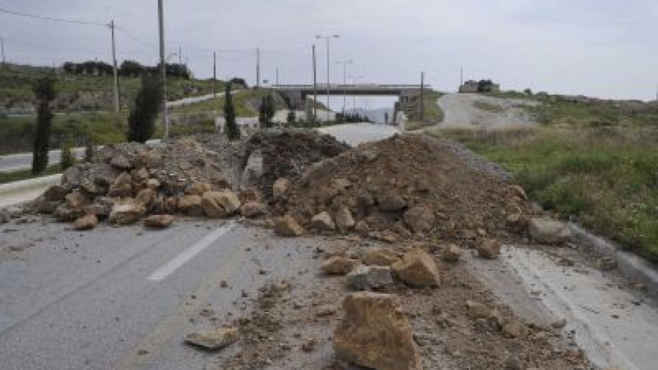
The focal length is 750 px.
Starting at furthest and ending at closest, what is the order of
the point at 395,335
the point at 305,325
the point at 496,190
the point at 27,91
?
the point at 27,91 > the point at 496,190 > the point at 305,325 > the point at 395,335

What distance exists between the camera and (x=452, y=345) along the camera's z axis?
5.85m

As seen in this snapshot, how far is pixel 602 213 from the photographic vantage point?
11.3 meters

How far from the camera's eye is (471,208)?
11883 mm

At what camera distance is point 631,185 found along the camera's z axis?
13.0m

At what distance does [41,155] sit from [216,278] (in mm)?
19211

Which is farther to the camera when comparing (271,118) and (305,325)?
(271,118)

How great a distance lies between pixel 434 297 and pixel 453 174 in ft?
20.4

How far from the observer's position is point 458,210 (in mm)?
11758

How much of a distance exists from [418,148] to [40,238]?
6.89 m

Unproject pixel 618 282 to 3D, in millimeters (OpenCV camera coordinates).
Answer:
(3385, 1144, 8828)

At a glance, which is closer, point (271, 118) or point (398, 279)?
point (398, 279)

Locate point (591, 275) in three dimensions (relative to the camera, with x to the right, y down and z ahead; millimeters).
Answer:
(3158, 1089, 9086)

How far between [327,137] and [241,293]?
10892 mm

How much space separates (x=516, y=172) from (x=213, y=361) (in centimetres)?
1238

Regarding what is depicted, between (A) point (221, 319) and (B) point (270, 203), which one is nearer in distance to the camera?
(A) point (221, 319)

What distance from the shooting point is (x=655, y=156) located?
14.5 metres

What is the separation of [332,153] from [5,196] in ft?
23.7

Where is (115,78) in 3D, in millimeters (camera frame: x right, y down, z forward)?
(-17735, -8879, 62750)

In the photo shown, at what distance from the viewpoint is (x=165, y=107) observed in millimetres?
33812

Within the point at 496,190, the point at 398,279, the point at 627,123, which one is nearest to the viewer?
the point at 398,279

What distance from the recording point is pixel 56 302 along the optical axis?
7.07 metres

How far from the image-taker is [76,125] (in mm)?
50594
